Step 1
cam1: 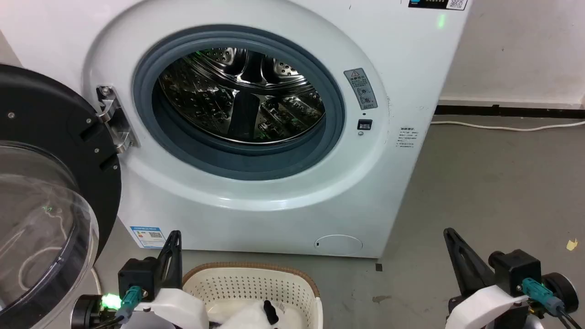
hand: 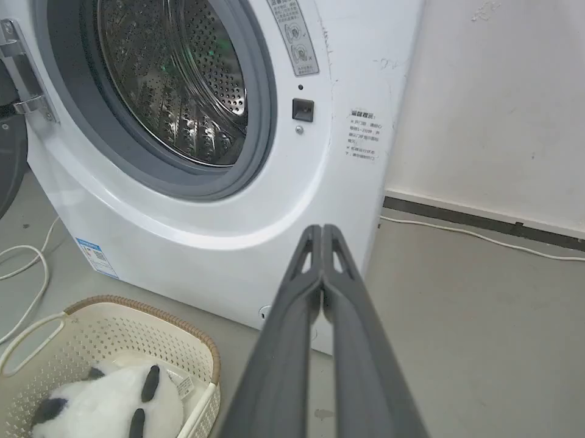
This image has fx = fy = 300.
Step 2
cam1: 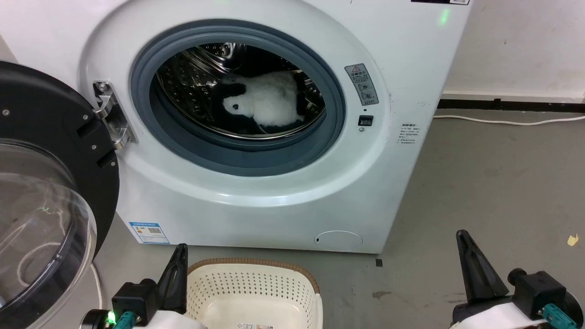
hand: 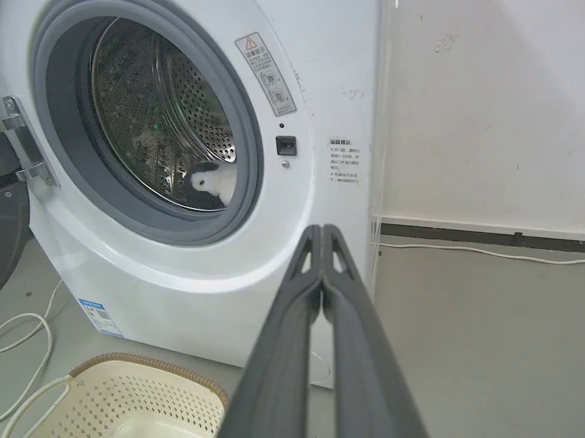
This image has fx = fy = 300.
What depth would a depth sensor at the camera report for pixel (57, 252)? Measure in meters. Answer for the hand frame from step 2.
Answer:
approx. 0.60 m
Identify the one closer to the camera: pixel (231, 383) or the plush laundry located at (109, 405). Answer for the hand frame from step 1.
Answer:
the plush laundry located at (109, 405)
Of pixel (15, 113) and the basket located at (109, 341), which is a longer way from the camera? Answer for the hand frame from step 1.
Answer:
the basket located at (109, 341)
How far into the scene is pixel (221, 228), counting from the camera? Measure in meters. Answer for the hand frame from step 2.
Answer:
approx. 0.44 m
